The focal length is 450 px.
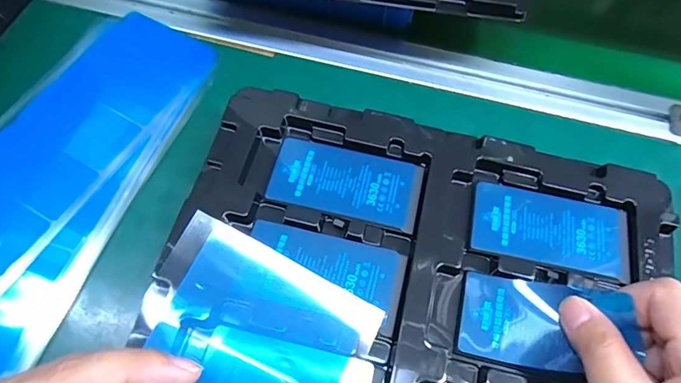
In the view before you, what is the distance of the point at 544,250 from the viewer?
0.25 metres

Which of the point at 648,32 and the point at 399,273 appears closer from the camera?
the point at 399,273

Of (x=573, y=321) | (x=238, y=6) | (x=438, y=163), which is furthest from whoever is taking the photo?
(x=238, y=6)

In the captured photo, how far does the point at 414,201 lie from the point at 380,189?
0.068 feet

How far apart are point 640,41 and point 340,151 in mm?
623

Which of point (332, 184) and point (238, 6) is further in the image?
point (238, 6)

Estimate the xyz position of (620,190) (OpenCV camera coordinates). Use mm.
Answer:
(164, 0, 263)

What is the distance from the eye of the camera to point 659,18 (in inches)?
25.08

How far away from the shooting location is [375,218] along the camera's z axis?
25.9cm

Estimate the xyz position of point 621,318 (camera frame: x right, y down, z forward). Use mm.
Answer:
(128, 58, 205)

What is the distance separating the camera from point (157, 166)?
0.33 m

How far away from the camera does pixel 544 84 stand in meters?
0.38

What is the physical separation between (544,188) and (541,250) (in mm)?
41

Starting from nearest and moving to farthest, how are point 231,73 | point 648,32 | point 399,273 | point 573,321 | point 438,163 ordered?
point 573,321
point 399,273
point 438,163
point 231,73
point 648,32

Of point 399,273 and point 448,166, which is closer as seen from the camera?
point 399,273

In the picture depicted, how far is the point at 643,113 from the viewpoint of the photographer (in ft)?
1.18

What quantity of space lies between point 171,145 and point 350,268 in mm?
176

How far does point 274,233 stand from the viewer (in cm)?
25.5

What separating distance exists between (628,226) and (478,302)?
0.10 m

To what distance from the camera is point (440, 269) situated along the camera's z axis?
0.798ft

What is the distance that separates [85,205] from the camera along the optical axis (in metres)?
0.31

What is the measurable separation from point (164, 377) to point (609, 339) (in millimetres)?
182

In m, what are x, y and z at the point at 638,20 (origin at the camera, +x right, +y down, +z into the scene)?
(0.433, -0.248, 0.648)
